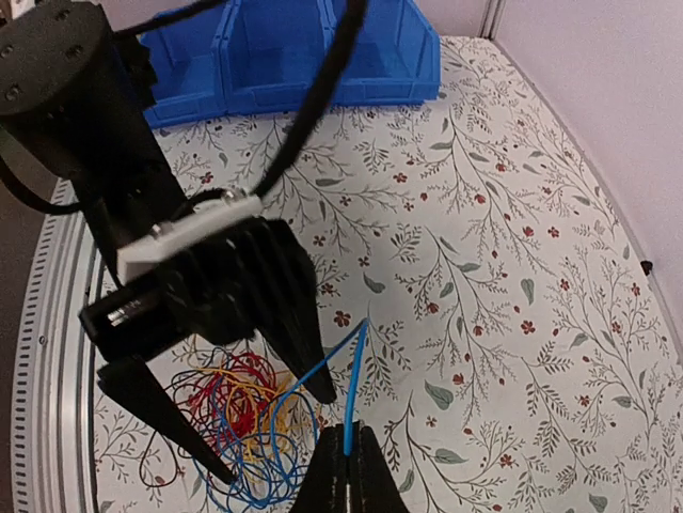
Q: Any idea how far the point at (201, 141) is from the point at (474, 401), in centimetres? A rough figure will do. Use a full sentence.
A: The distance of the point at (201, 141) from the point at (474, 401) is about 48 centimetres.
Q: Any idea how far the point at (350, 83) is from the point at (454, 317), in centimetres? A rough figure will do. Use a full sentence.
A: The distance of the point at (350, 83) from the point at (454, 317) is about 33 centimetres.
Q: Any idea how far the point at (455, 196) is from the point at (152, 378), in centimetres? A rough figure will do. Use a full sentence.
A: The distance of the point at (455, 196) from the point at (152, 378) is about 40 centimetres.
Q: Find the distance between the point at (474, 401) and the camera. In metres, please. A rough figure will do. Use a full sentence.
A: From where the picture was taken, the point at (474, 401) is about 0.32 metres away.
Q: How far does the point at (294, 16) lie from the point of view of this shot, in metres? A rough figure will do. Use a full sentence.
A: The camera sees the point at (294, 16) at a depth of 0.55 metres.
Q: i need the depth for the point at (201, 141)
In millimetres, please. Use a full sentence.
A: The point at (201, 141) appears at a camera distance of 480 millimetres.
